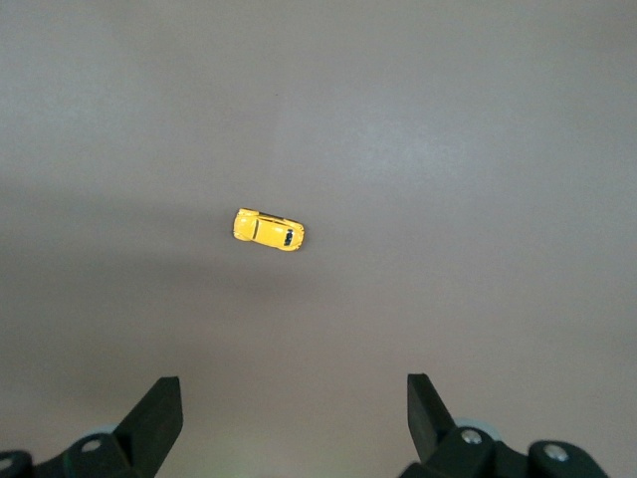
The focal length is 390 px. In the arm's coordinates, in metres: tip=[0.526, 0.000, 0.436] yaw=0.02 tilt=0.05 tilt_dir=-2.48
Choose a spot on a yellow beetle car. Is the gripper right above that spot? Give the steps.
Yellow beetle car: at (273, 231)
Spot straight below the gripper: (322, 237)
Offset right in the image ≈ -0.071 m
Offset up in the image ≈ 0.015 m
Image right, in the arm's axes = (cos(yaw), sin(yaw)) = (cos(0.02), sin(0.02)) = (1.000, 0.020)
Image up, in the arm's axes = (-sin(yaw), cos(yaw)) = (-0.020, 1.000)
Move = offset right * image right + offset up * image up = -0.071 * (1.000, 0.020) + 0.015 * (-0.020, 1.000) = (-0.071, 0.014) m
Goal = tip + move = (0.526, 0.000) + (-0.071, 0.014) = (0.455, 0.014) m
Length of the move = sqrt((-0.071)^2 + 0.014^2) = 0.072 m
Lined up (within 0.02 m)? 0.072 >= 0.02, so no
